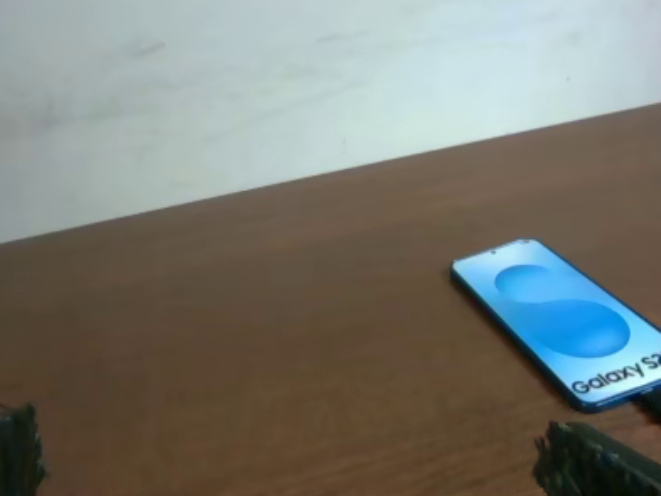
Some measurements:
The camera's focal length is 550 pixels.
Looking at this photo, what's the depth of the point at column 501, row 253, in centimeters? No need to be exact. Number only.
43
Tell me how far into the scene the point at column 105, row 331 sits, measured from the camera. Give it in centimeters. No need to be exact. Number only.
44
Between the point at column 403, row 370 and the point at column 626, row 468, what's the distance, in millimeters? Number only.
277
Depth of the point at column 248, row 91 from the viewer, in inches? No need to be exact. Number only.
23
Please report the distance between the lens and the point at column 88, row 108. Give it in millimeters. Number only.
562
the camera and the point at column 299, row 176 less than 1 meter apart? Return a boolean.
True
